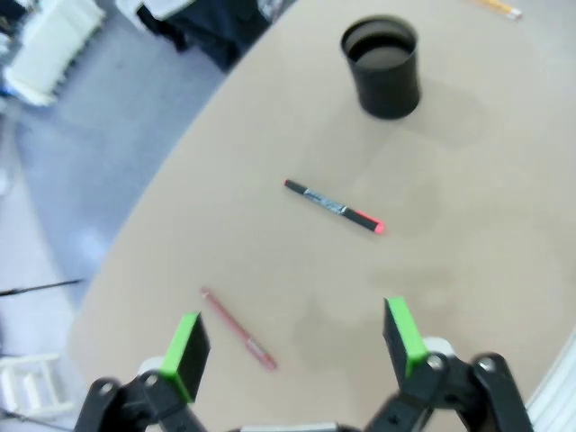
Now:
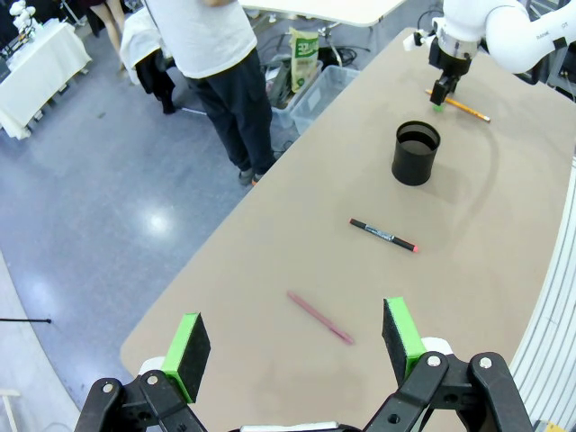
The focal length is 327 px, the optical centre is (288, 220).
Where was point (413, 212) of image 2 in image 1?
[385, 165]
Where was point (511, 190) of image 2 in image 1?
[557, 126]
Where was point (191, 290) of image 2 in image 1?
[115, 277]
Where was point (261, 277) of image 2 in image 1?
[176, 264]
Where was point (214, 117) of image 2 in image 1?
[207, 49]
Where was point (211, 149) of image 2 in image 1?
hidden
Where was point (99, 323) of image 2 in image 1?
hidden
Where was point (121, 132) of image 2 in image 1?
[138, 79]
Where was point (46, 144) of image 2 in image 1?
[71, 105]
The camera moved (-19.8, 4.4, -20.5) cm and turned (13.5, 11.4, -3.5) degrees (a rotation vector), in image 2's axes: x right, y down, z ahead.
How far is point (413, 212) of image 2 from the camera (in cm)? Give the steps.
Same point in image 1: (385, 165)
Lens distortion: too large to triangulate
Estimated depth ~ 58.7 cm
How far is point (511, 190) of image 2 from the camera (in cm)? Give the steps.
Same point in image 1: (557, 126)
Lens distortion: too large to triangulate
Estimated depth ~ 56.8 cm
